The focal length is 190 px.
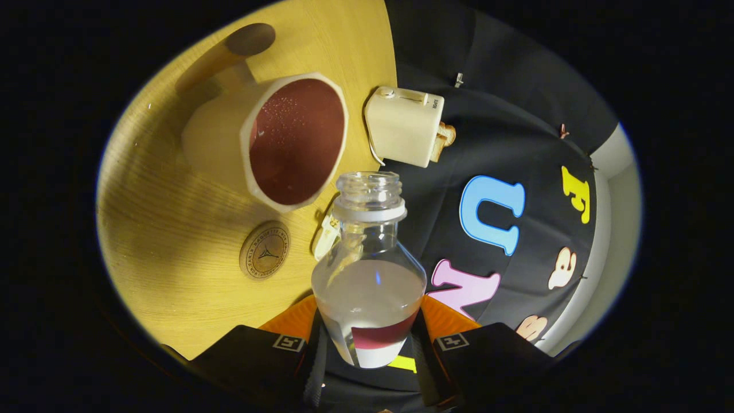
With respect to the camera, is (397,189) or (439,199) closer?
(397,189)

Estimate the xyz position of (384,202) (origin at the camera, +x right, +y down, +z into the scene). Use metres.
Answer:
(0.006, -0.006, 0.082)

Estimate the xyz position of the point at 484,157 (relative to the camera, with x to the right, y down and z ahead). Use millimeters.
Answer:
(478, -276, 664)

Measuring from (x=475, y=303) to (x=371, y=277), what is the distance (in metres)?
0.724

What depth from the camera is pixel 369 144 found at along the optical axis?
48.7 centimetres

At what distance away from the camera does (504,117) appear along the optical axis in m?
0.681

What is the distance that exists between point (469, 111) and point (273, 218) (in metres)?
0.985

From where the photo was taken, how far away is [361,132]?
1.360 feet

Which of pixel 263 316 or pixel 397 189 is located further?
pixel 263 316

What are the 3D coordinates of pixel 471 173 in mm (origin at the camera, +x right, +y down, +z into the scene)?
(398, -185, 660)

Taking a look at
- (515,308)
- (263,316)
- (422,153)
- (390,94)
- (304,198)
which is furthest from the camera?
(515,308)

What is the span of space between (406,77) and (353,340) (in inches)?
47.15

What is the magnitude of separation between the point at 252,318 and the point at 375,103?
1.593 feet

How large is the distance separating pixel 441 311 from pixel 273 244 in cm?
20.6

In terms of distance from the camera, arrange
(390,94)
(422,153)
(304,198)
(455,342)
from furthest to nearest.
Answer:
(422,153) → (390,94) → (304,198) → (455,342)

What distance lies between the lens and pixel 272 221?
0.676ft

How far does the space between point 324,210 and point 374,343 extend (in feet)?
0.942

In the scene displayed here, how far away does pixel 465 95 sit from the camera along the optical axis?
0.724 meters

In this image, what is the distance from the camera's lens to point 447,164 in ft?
2.222

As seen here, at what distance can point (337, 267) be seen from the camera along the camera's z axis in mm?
89

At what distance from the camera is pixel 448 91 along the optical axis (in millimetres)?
738

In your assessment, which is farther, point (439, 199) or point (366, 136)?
point (439, 199)

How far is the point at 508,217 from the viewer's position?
2.003 ft
